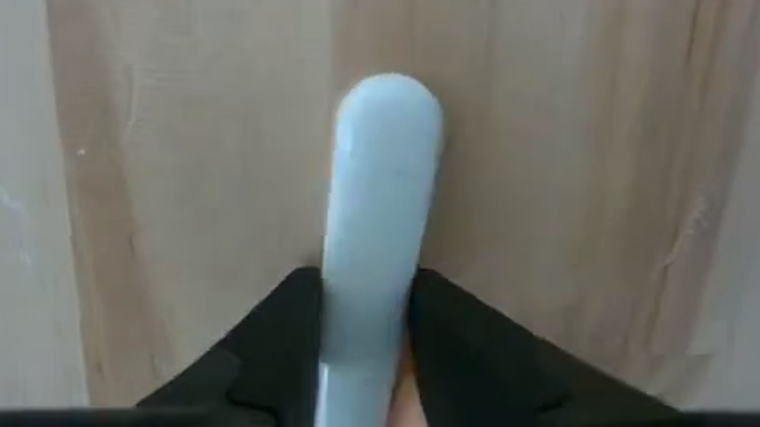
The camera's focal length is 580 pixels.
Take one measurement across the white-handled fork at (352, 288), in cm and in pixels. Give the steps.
Physical span ≈ 1.5 cm
Endpoints: (322, 286), (408, 294)
Apparent span = √((408 - 322)² + (294 - 286)²) = 86 px
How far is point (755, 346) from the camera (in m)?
0.114
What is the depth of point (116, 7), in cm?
8.5
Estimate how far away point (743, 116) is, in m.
0.098
